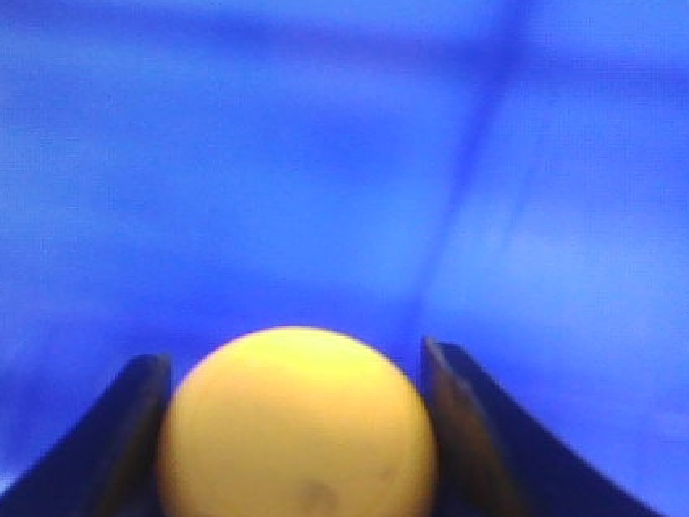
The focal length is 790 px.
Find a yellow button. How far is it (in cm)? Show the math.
Location: (297, 454)
Opposite edges: (157, 462), (434, 462)
Size in pixels = 434 - 157 = 277 px
Physical size: about 3.4 cm
Distance = focal length * physical size / size in pixels = 790 * 3.4 / 277 = 9.7 cm
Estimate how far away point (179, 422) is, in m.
0.099
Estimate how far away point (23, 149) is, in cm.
14.0
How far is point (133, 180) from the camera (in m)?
0.142
